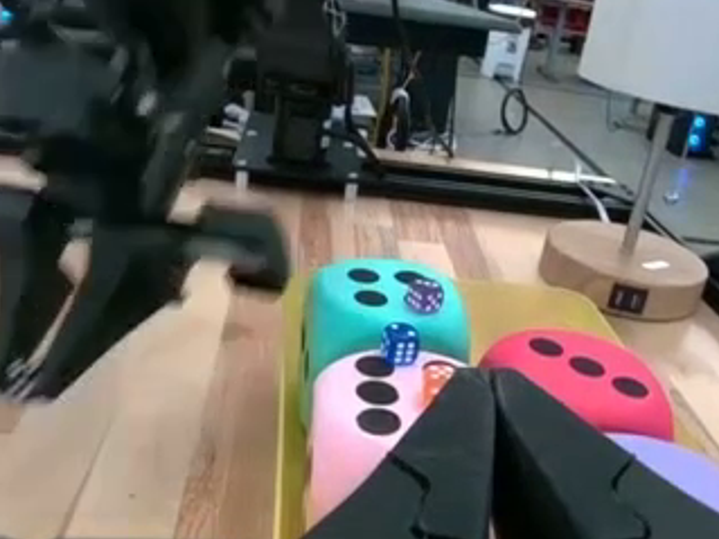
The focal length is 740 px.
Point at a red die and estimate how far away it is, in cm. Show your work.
Position in the image: (584, 368)
Opposite edges: (513, 335), (673, 422)
Size in the image = √((673 - 513)² + (422 - 335)²) = 182 px
True size ≈ 8.2 cm
Distance = focal length · true size / size in the image = 740 · 8.2 / 182 = 33.3 cm
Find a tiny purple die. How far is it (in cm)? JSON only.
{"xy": [424, 289], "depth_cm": 37.0}
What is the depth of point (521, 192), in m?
0.800
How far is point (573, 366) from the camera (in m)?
0.342
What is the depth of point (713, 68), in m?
0.501
